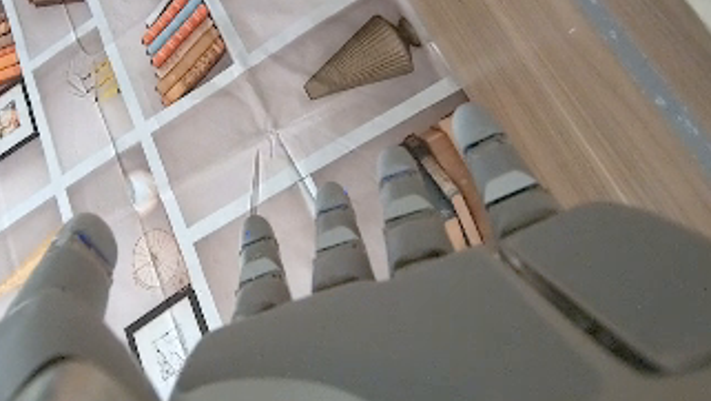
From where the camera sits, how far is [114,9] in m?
0.641

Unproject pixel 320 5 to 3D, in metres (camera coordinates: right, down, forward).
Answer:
(-0.046, -0.220, 0.598)

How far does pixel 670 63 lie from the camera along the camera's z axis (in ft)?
0.885

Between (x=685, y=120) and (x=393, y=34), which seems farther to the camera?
(x=393, y=34)

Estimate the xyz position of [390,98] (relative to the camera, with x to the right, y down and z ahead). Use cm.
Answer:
(3.3, -10.5, 57.0)

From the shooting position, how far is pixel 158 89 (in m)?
0.603

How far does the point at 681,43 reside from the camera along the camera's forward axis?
0.257 m

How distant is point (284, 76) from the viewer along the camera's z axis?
1.918 feet

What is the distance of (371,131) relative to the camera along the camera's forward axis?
563 millimetres

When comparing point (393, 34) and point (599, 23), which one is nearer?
point (599, 23)

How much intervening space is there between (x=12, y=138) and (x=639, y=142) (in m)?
0.715

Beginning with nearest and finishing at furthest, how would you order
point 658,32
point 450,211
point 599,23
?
point 658,32
point 599,23
point 450,211

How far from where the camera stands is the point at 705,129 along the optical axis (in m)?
0.273

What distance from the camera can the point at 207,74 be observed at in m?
0.599

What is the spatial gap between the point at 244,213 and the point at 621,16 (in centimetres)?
38.6

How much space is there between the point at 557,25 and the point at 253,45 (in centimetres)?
36.7

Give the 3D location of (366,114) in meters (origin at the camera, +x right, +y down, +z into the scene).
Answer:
(0.007, -0.090, 0.567)

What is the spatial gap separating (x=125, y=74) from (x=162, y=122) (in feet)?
0.325

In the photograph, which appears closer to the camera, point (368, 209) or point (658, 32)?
point (658, 32)

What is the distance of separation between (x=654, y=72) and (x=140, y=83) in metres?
0.544

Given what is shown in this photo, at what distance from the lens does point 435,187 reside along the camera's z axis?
0.544 metres

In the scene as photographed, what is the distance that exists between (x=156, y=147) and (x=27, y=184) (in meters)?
0.206

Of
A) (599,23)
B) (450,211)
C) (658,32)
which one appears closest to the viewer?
(658,32)
